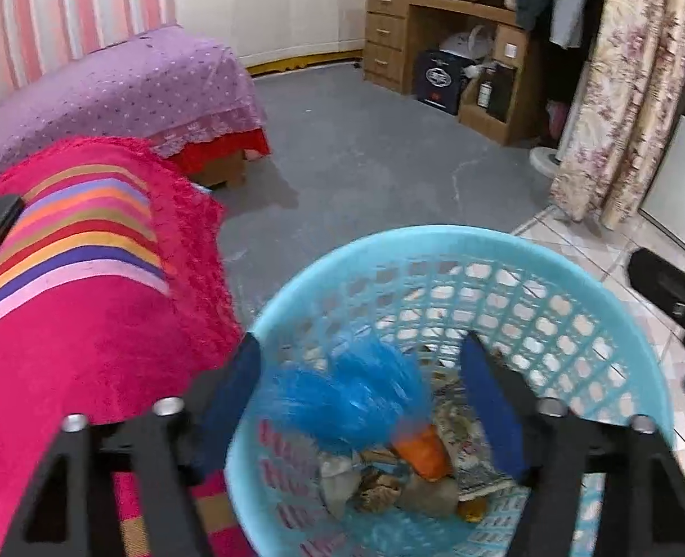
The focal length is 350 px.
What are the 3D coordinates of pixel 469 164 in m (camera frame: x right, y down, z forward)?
(0.502, -0.445, 1.258)

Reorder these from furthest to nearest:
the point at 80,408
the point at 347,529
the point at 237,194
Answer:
1. the point at 237,194
2. the point at 347,529
3. the point at 80,408

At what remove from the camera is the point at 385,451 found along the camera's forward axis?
1.041 ft

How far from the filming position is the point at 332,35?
214.3 cm

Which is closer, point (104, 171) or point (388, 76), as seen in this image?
point (104, 171)

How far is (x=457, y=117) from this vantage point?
1.576m

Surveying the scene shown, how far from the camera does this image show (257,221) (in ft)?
3.371

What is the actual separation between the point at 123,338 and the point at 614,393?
1.037 feet

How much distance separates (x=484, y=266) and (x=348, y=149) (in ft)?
3.950

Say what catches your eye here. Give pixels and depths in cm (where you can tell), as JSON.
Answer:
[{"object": "blue bag", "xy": [352, 408]}, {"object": "basket", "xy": [634, 343], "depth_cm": 16.2}]

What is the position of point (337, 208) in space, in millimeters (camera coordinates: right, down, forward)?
(-15, -219, 1070)

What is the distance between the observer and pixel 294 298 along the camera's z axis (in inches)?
7.54

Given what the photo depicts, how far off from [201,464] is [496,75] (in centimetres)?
166.2

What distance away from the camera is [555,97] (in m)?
1.210

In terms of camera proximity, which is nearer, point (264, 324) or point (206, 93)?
point (264, 324)

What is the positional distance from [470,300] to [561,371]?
9.7cm

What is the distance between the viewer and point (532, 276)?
22.5cm

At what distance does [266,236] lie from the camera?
0.984 meters
